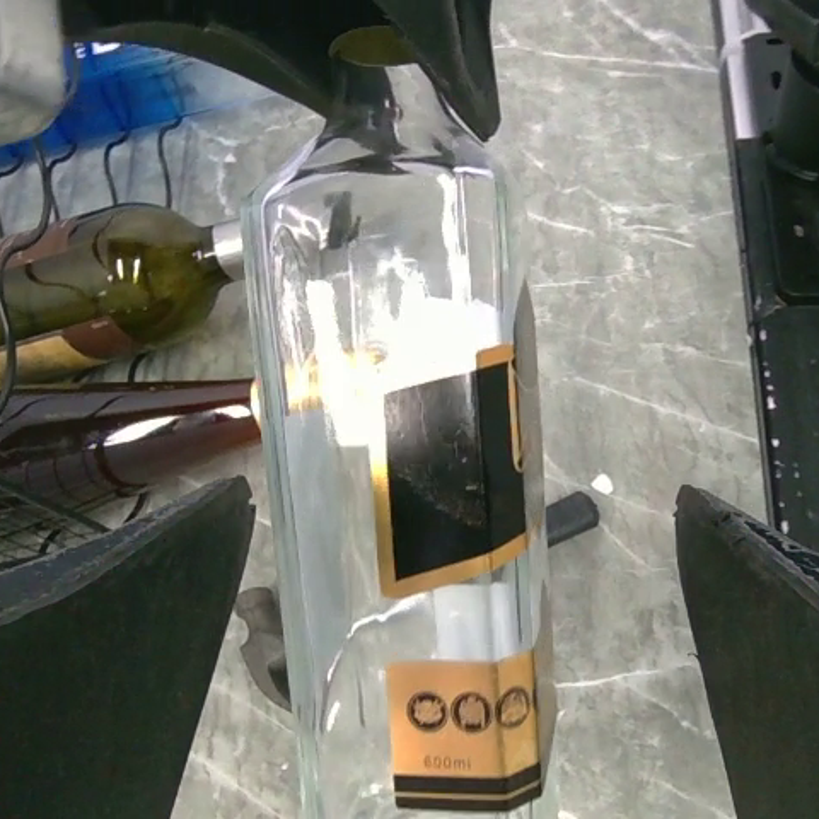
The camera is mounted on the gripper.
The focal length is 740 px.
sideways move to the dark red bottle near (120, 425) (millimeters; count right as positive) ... -161
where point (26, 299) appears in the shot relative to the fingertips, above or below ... above
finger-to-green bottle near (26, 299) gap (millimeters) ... 308
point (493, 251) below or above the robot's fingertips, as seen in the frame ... above
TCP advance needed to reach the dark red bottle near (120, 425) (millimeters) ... 121
